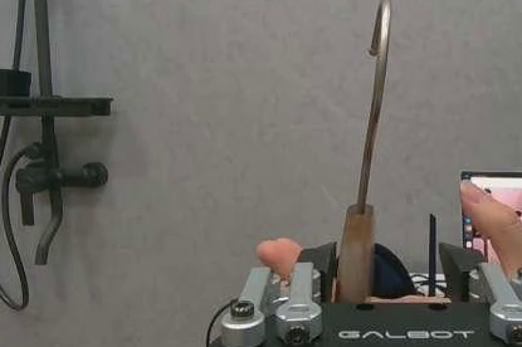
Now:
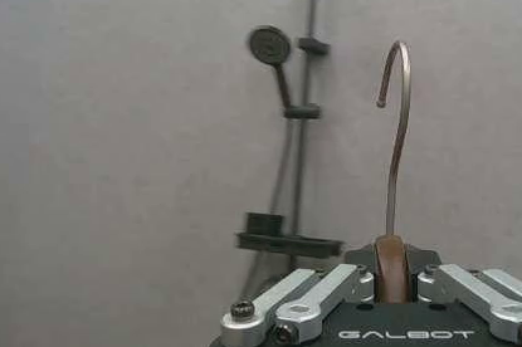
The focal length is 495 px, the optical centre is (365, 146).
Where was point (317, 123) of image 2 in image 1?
out of view
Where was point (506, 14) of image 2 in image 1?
out of view
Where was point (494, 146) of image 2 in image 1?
out of view
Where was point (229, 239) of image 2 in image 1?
out of view
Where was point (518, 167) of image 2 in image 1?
out of view
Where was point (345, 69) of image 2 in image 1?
out of view
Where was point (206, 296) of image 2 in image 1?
out of view
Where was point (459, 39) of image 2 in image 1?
out of view
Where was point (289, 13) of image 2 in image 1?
out of view
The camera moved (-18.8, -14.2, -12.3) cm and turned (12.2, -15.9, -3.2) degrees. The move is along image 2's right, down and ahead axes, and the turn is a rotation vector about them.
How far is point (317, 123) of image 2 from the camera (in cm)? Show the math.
In image 1: out of view, so can't triangulate
Depth by eye ≈ 144.2 cm
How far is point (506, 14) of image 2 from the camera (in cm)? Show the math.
In image 1: out of view, so can't triangulate
Depth by eye ≈ 128.9 cm
